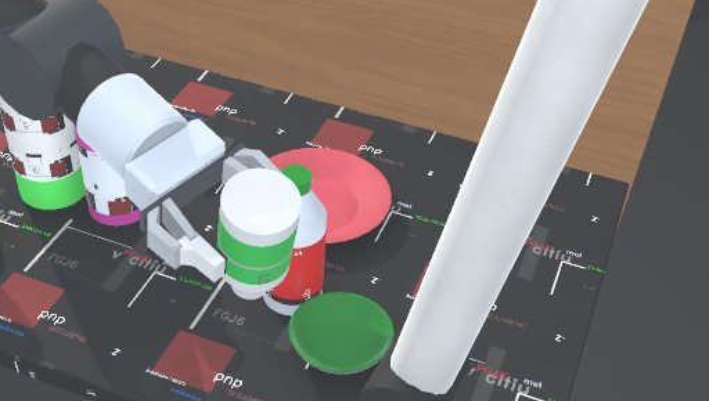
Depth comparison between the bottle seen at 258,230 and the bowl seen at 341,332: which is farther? the bowl
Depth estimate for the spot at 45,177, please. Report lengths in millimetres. approximately 1016 millimetres
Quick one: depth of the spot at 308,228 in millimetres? approximately 881 millimetres
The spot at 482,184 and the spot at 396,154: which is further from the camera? the spot at 396,154
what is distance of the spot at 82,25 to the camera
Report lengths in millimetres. approximately 765 millimetres
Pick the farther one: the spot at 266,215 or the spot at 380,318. the spot at 380,318
